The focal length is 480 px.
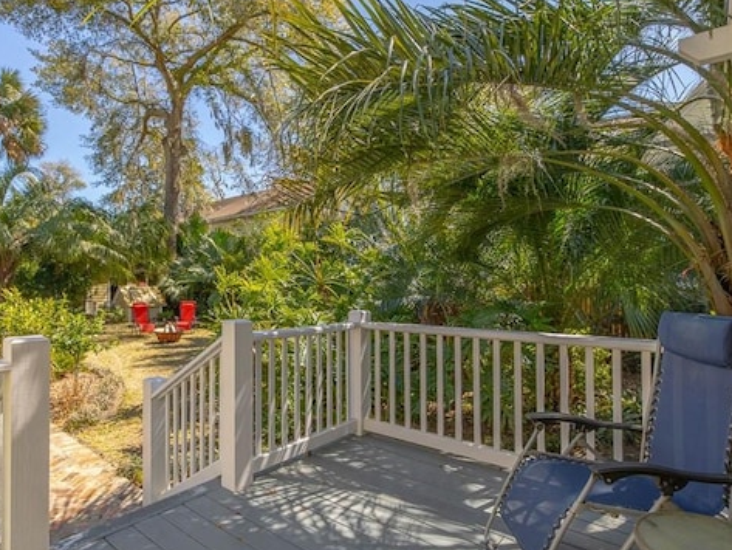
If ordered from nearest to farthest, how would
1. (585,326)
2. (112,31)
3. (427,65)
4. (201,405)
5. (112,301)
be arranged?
(427,65) → (201,405) → (585,326) → (112,31) → (112,301)

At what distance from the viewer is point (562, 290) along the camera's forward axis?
4688 mm

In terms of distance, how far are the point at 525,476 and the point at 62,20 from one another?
16790 mm

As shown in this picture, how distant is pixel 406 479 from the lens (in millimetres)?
3273

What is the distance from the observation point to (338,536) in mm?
2523

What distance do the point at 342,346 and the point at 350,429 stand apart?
0.73m

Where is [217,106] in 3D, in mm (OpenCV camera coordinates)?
(-5218, -5877, 16721)

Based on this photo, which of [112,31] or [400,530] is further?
[112,31]

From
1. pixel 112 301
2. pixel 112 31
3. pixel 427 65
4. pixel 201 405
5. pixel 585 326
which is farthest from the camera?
pixel 112 301

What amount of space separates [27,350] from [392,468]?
2.46 meters

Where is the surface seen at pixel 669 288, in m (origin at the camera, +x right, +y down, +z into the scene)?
(2.39, 0.12, 3.93)

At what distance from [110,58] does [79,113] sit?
8.22 feet

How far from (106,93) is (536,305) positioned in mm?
16928

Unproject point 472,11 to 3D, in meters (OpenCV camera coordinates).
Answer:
(0.58, -1.44, 2.72)

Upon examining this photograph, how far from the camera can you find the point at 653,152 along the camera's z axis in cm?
382

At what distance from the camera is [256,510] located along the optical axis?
2788 millimetres

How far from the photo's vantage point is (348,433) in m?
4.14

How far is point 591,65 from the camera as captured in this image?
2.67 metres

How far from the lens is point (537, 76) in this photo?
2.64 metres

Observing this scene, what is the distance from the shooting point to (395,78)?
8.14 ft

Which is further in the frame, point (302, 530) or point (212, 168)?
point (212, 168)

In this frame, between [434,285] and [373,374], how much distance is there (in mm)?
1169

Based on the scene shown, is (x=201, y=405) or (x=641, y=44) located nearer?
(x=641, y=44)
